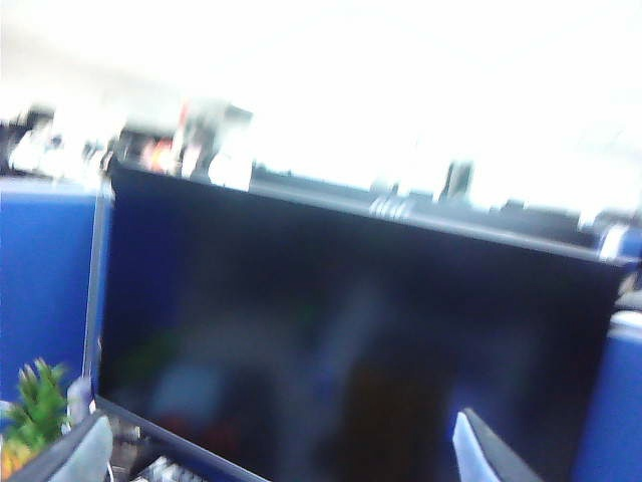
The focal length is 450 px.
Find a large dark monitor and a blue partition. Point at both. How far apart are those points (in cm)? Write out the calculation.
Large dark monitor: pixel (351, 340), depth ≈ 50.8 cm
Blue partition: pixel (45, 282), depth ≈ 77.1 cm
Gap in the image plane ≈ 50.2 cm
Depth gap = 77.1 - 50.8 = 26.3 cm
Straight-line distance = √(gap in the image plane² + depth gap²) = √(50.2² + 26.3²) = 56.7 cm
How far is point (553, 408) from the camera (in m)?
0.430
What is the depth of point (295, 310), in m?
0.535
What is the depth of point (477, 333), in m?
0.451
